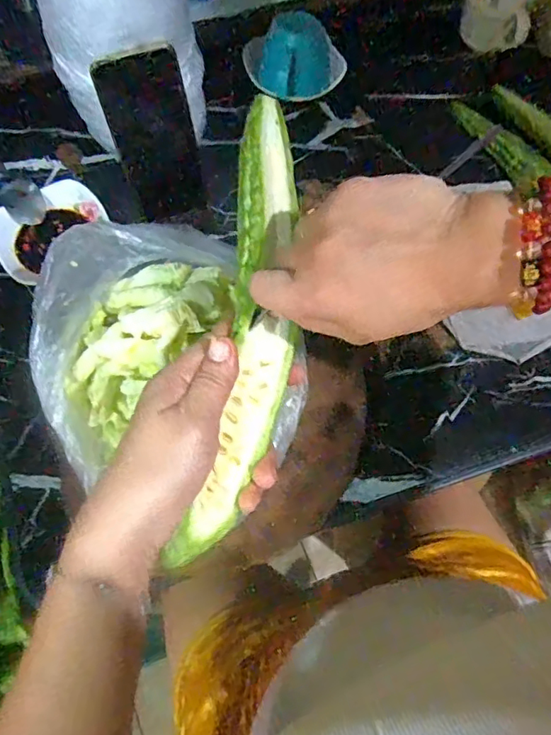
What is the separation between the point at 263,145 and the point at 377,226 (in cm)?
10.1

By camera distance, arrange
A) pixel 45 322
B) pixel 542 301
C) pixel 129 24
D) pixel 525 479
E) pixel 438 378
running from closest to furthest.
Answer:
pixel 542 301, pixel 45 322, pixel 129 24, pixel 438 378, pixel 525 479

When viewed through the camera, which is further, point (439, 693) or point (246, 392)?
point (246, 392)

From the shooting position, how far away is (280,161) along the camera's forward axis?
33.6 centimetres

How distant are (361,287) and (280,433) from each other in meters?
0.171

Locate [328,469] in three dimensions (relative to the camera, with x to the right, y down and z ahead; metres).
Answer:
(0.044, 0.084, 0.442)

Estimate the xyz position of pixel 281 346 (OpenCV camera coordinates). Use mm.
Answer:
(4, -12, 321)

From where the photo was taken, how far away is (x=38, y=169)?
22.72 inches

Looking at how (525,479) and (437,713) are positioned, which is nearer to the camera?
(437,713)

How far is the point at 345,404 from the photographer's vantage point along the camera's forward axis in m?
0.449

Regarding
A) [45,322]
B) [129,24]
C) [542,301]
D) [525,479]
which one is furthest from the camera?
[525,479]

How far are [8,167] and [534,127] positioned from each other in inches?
22.83

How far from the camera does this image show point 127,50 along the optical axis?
0.446 meters

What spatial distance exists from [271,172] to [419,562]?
0.417 m

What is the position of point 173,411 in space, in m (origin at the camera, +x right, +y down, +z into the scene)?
(-0.051, 0.022, 0.268)

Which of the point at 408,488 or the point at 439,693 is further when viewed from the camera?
the point at 408,488

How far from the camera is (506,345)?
517 millimetres

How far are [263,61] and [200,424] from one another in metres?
0.492

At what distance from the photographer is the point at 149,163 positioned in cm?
51.6

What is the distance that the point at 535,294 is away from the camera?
0.248m

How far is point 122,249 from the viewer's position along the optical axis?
1.357 ft

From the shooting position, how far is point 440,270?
26.0 centimetres
